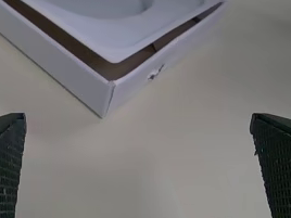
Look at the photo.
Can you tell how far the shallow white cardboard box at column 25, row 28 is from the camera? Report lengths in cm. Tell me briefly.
About 17.8 centimeters.

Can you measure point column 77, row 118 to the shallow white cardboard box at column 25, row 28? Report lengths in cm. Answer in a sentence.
I'd say 4.5 centimeters.

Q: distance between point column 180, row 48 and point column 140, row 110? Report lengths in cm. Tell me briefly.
3.9 centimeters

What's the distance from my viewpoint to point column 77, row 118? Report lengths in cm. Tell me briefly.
17.6 centimeters, roughly.

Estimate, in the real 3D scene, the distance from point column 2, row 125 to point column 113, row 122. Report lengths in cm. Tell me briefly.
Looks like 9.3 centimeters.

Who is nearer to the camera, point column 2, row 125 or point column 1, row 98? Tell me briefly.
Point column 2, row 125, I think.

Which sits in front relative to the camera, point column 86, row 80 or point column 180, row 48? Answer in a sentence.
Point column 86, row 80 is the nearer one.

